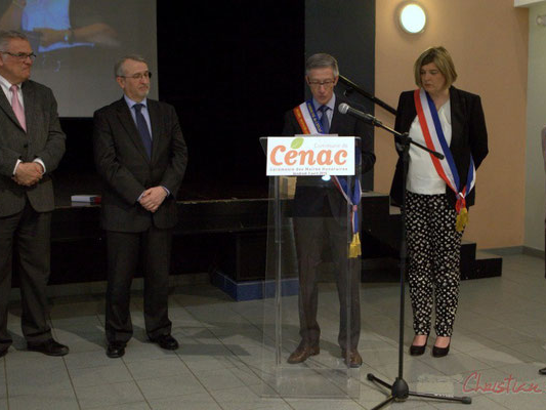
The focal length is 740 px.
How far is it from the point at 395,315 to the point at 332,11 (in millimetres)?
2403

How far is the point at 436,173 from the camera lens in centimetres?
379

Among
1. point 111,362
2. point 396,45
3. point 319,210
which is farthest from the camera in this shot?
point 396,45

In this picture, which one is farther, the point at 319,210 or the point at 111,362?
the point at 111,362

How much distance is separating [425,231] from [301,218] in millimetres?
869

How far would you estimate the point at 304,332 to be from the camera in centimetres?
342

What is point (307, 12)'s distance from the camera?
18.5 feet

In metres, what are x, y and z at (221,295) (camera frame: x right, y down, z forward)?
(-0.37, 0.66, 5.41)

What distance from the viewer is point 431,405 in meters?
3.24

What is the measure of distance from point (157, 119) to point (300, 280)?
1.30 meters

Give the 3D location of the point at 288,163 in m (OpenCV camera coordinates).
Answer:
(0.07, -0.18, 3.16)

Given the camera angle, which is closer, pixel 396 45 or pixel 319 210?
pixel 319 210

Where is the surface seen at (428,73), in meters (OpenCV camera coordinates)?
(0.78, -0.66, 3.73)

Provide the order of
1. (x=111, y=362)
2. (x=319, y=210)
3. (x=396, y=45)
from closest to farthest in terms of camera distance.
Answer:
(x=319, y=210) → (x=111, y=362) → (x=396, y=45)

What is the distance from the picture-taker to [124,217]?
3.96 m

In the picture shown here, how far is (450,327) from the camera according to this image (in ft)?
13.0

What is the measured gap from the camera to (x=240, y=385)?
3.54m

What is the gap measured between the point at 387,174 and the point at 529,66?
1.76 metres

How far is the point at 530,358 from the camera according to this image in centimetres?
390

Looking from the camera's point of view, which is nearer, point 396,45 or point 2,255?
point 2,255

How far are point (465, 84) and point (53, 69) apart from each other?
11.8ft

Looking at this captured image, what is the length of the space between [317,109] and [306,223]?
0.62m

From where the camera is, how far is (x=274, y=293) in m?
3.39
